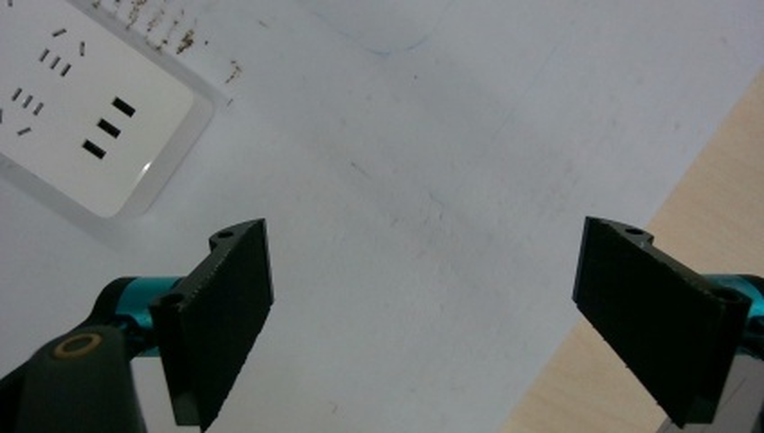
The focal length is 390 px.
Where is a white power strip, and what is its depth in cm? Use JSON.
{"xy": [105, 119], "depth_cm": 20.8}
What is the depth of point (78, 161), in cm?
20.8
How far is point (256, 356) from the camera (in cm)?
25.1
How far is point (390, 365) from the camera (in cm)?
25.7
